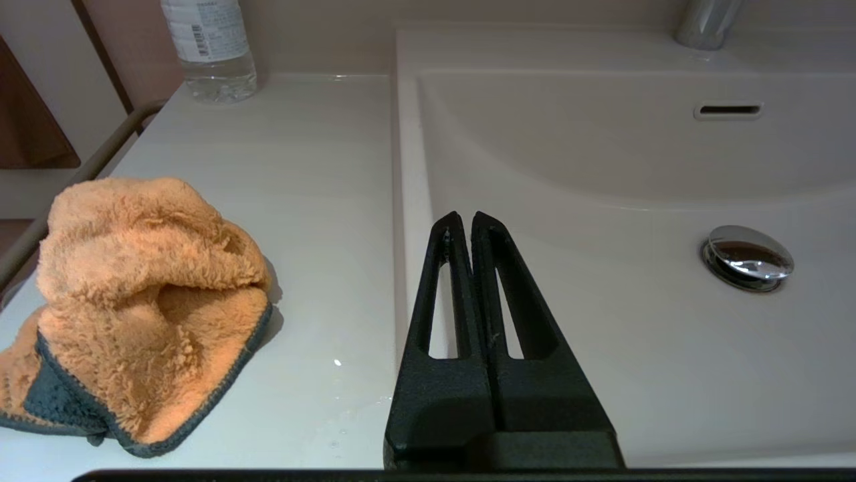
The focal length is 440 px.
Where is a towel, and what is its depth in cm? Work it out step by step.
Pixel: (144, 301)
Edges: (103, 437), (191, 187)
Apparent size = √((191 − 103)² + (437 − 187)²) = 265 px
Actual size ≈ 12.5 cm
Depth = focal length × actual size ÷ apparent size = 440 × 12.5 ÷ 265 = 20.8 cm
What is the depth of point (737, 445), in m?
0.256
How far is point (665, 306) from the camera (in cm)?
33.4
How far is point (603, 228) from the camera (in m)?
0.403
